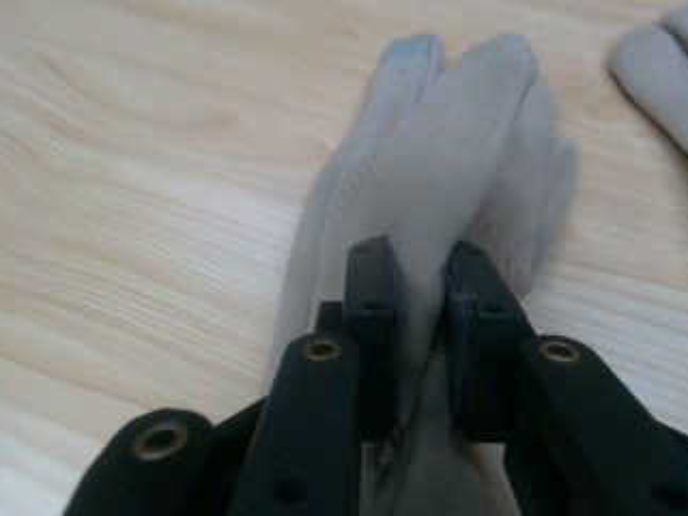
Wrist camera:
- Where in the image do you see a beige glove, and how far from the camera (in cm)?
- (448, 138), 10 centimeters
- What's the distance from my viewpoint to the spot at (465, 263), in cm? Roughly is fine.
- About 9 centimeters
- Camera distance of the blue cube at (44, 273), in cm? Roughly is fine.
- Not in this picture
